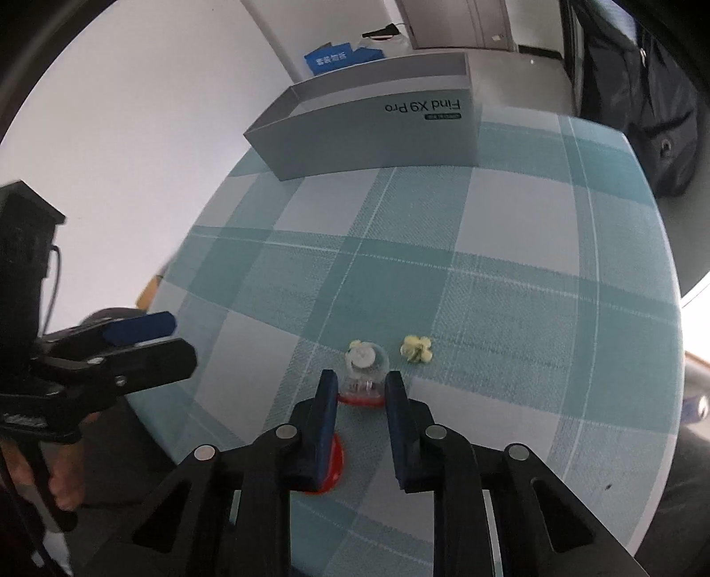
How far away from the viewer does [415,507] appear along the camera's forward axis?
0.10m

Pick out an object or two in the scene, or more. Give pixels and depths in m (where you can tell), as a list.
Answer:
- red lid [333, 467]
- yellow flower earring [417, 348]: 0.124 m

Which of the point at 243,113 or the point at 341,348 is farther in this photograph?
the point at 243,113

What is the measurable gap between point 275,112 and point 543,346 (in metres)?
0.28

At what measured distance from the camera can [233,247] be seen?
21.6cm

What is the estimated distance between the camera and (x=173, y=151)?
64.9 cm

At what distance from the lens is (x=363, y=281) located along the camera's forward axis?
15.6 cm

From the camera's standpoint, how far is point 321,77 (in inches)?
7.71

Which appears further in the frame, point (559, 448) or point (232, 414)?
point (232, 414)

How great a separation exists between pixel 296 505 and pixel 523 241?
0.624ft

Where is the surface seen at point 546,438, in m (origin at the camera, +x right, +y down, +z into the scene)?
(0.081, 0.058, 0.090)

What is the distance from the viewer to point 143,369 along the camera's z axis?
0.273 feet

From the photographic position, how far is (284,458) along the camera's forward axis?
0.07 m

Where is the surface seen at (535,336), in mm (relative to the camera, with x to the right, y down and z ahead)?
(81, 14, 111)

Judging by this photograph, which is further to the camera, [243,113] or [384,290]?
[243,113]

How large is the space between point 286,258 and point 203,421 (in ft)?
0.43

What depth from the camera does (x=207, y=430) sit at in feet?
0.49

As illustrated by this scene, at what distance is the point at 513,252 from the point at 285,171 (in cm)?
19.9
